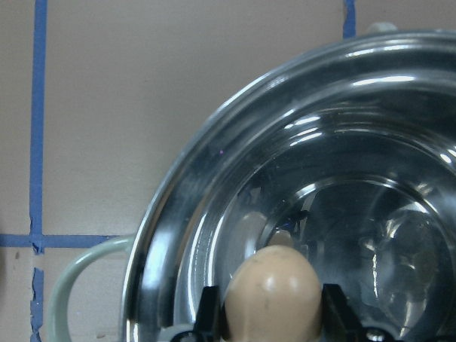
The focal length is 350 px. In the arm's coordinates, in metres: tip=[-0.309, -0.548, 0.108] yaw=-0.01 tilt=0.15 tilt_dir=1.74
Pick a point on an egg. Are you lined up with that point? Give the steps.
Egg: pixel (273, 293)
Going straight down, the gripper lands at: (270, 307)
Offset right in the picture ≈ 0.001 m
Offset up in the picture ≈ 0.011 m
Picture right, in the arm's axes = (cos(yaw), sin(yaw)) = (cos(-0.01), sin(-0.01)) = (1.000, -0.010)
Picture up, in the arm's axes = (-sin(yaw), cos(yaw)) = (0.010, 1.000)
Move = offset right × picture right + offset up × picture up = 0.001 × (1.000, -0.010) + 0.011 × (0.010, 1.000) = (0.001, 0.011) m
New position = tip + move = (-0.309, -0.548) + (0.001, 0.011) = (-0.308, -0.537) m
Length of the move = √(0.001² + 0.011²) = 0.011 m
Lined up (within 0.02 m)? 0.011 < 0.02, so yes
